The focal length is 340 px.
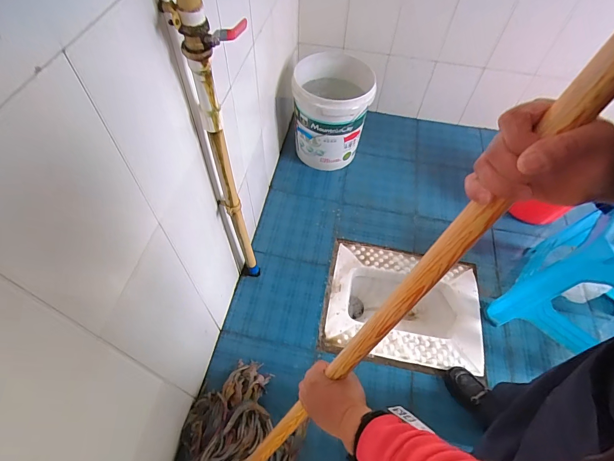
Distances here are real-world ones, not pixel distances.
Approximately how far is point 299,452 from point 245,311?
421 mm

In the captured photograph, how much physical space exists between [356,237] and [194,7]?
37.64 inches

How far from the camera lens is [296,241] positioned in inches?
50.42

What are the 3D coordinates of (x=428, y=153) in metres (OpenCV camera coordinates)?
(0.544, -0.347, 1.546)

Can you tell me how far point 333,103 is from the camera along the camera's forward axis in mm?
1169

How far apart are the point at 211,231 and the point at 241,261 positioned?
241 millimetres

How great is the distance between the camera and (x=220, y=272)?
1015 millimetres

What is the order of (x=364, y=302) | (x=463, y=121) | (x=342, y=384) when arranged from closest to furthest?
(x=342, y=384) → (x=364, y=302) → (x=463, y=121)

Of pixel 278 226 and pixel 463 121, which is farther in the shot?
pixel 463 121

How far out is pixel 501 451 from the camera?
53.4 centimetres

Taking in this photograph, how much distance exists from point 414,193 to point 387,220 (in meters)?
0.192

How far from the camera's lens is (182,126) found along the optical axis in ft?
2.204

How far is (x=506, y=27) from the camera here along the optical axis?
1227 millimetres

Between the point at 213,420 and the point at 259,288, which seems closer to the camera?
the point at 213,420

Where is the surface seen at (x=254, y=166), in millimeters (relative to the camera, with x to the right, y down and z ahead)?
(-221, -269, 1452)

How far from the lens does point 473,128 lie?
159.2 cm

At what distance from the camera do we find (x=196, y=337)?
92.7 cm

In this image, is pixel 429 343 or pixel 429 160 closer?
pixel 429 343

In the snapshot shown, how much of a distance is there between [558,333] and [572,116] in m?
0.983

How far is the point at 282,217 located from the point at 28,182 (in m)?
0.812

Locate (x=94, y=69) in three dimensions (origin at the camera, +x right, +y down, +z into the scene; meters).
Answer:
(-0.325, -0.246, 0.526)

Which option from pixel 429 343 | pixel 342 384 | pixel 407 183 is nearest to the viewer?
pixel 342 384

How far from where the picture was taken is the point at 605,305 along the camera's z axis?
1178mm
